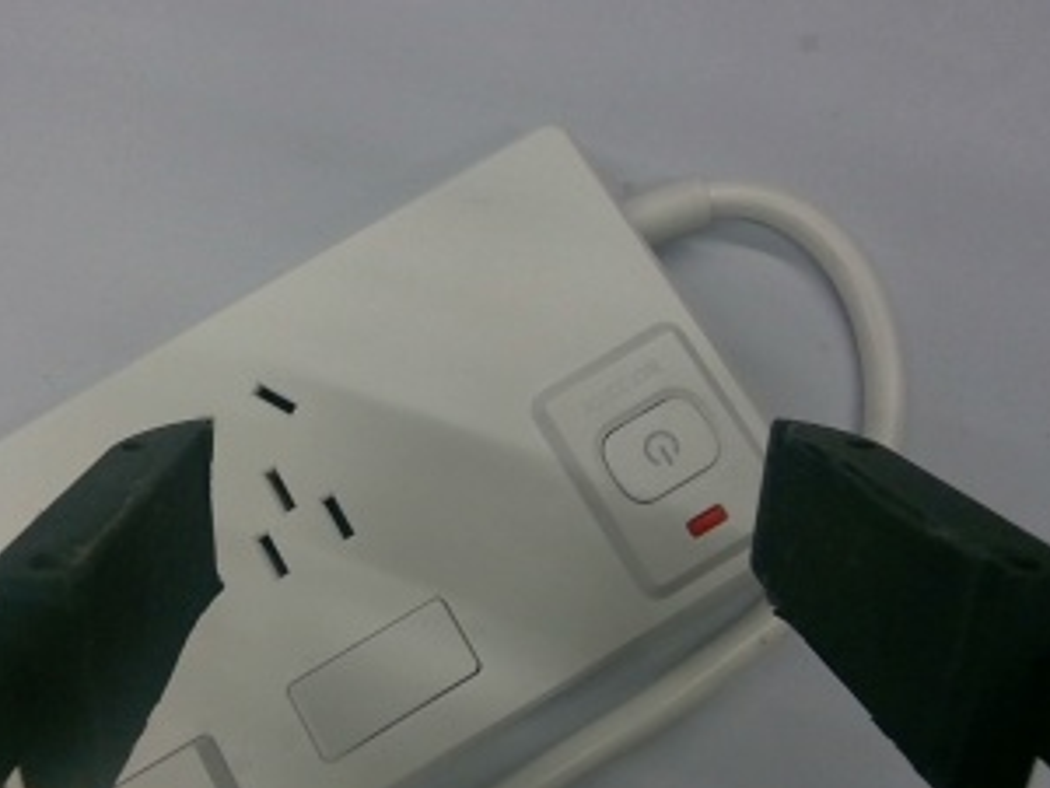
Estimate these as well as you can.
If I crop a thin strip at a time from the right side, which of the power button near [659, 446] or the power strip near [491, 436] stays in the picture longer?
The power strip.
If you widened the canvas to add room next to the power strip near [491, 436] on the side away from the power button near [659, 446], which edge would you extend, left or right?
Left.
